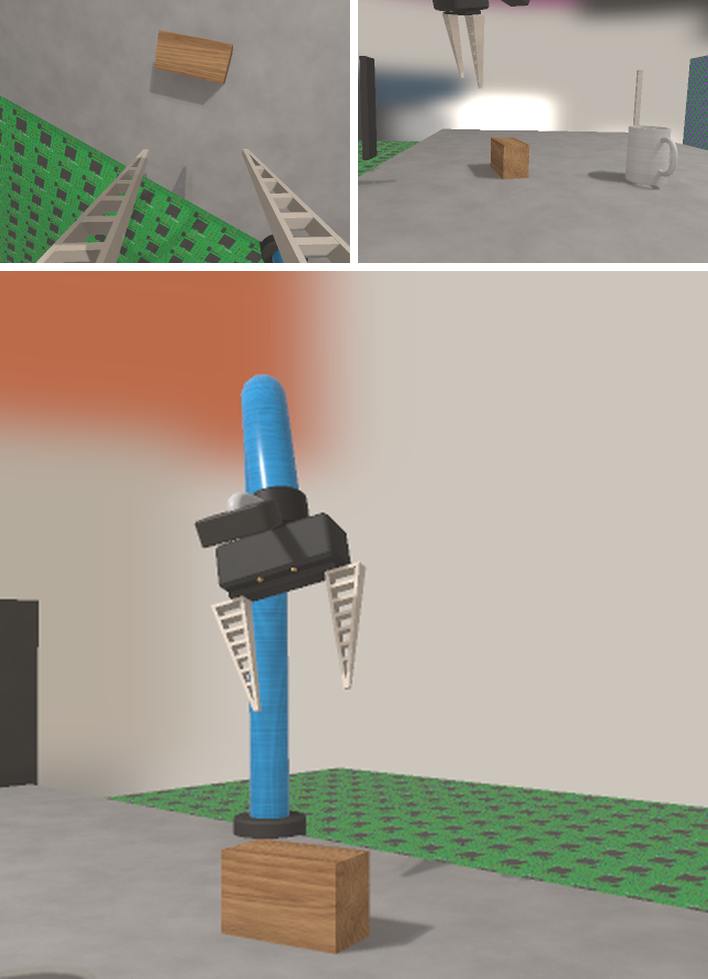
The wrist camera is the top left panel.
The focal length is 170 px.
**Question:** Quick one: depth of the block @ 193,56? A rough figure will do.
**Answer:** I'd estimate 23 centimeters.

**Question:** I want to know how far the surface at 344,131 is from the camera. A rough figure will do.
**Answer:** Depth: 24 centimeters.

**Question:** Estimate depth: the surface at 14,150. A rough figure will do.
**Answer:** Maybe 153 centimeters.

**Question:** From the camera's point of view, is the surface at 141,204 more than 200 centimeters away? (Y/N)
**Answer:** N

